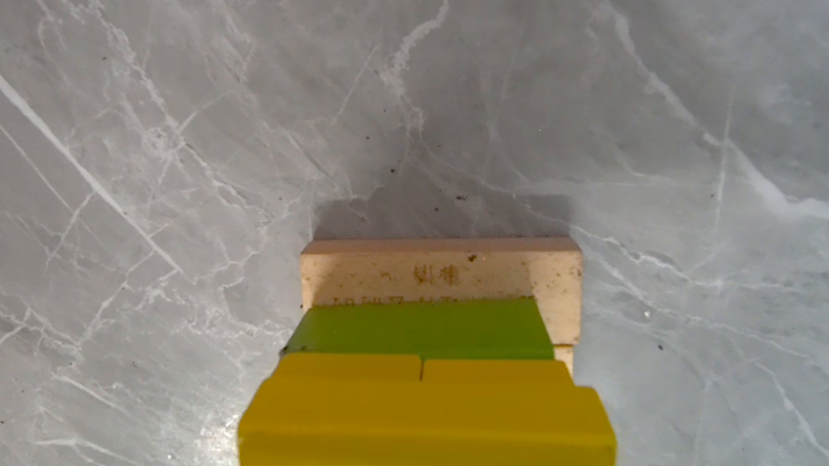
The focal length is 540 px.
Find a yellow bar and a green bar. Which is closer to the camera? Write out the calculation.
Yellow bar: at (425, 450), depth ~ 8.5 cm
Green bar: at (425, 330), depth ~ 12.7 cm
Comparison: 8.5 < 12.7
Answer: yellow bar
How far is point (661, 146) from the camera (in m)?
0.148
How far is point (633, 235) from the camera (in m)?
0.153
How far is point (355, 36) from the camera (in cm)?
14.6
